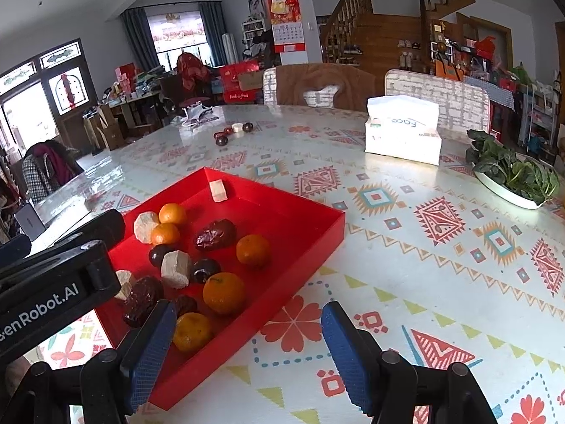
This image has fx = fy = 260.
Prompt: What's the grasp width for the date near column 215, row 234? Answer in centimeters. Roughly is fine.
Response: 3 cm.

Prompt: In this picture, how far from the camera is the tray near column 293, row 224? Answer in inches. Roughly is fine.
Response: 11 in.

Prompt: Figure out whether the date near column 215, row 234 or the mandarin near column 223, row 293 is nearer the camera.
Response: The mandarin.

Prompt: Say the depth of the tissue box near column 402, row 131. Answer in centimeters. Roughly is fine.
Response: 35 cm.

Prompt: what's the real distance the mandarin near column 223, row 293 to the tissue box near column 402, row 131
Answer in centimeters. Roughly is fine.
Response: 38 cm.

